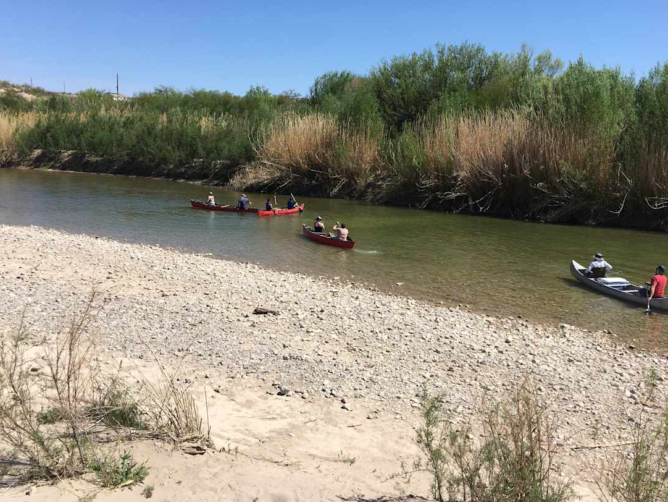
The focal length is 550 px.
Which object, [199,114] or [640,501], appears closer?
[640,501]

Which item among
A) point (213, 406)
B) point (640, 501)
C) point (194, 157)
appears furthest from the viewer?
point (194, 157)

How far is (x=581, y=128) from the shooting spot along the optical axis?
27.6 meters

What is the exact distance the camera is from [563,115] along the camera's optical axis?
28.3 m

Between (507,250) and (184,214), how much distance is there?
53.2ft

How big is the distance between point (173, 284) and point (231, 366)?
18.1ft

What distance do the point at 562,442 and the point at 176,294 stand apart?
842 centimetres

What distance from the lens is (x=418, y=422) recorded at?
692 centimetres

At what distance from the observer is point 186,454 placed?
5055 millimetres

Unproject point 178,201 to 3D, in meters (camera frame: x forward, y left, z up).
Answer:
(33.33, 9.56, 3.03)

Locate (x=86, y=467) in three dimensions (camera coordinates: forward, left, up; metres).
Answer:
(4.56, 2.07, -1.81)

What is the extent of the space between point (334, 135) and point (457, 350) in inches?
1113

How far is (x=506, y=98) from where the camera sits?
39199 millimetres

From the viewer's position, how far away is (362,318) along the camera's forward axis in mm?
11433

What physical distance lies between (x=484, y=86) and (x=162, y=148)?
27950 millimetres

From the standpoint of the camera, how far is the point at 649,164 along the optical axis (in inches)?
1011

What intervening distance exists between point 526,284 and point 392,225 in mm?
11231

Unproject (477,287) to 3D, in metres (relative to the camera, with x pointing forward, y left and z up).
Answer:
(15.27, -3.99, -1.00)

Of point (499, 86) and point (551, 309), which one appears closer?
point (551, 309)

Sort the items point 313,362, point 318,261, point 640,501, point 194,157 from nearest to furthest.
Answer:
point 640,501, point 313,362, point 318,261, point 194,157

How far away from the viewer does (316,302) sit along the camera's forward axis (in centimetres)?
1244

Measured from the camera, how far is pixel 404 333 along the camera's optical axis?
1056 centimetres

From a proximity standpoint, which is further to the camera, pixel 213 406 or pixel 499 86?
pixel 499 86
